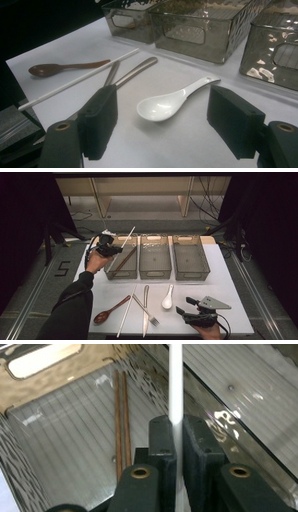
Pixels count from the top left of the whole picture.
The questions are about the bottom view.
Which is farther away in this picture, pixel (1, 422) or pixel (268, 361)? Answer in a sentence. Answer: Pixel (268, 361) is more distant.
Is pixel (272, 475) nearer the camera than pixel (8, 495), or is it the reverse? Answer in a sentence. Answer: The nearer one is pixel (272, 475).
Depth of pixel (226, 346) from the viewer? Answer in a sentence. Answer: I'd say 33.1 cm.
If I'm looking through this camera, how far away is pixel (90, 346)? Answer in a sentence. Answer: Pixel (90, 346) sits about 28.4 cm away.
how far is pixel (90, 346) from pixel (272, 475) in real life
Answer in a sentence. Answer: They're about 23.6 cm apart.
